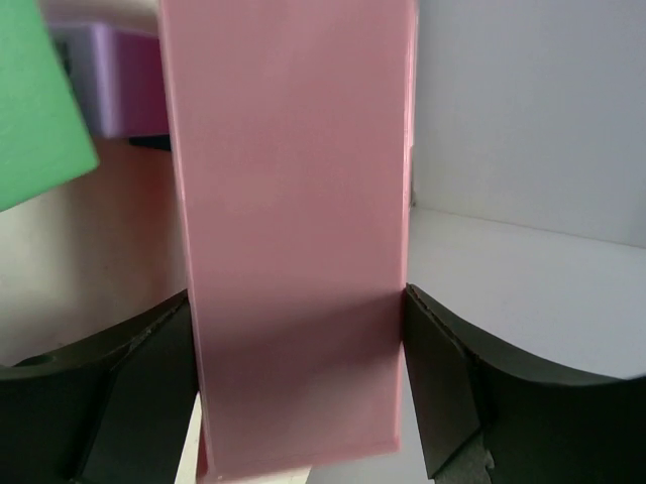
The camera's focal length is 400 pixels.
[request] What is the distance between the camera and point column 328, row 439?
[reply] It's 139 mm away.
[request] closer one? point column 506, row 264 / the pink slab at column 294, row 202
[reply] The closer one is the pink slab at column 294, row 202.
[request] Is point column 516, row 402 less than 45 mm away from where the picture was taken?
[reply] Nope.
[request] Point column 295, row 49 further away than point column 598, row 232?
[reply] Nope.
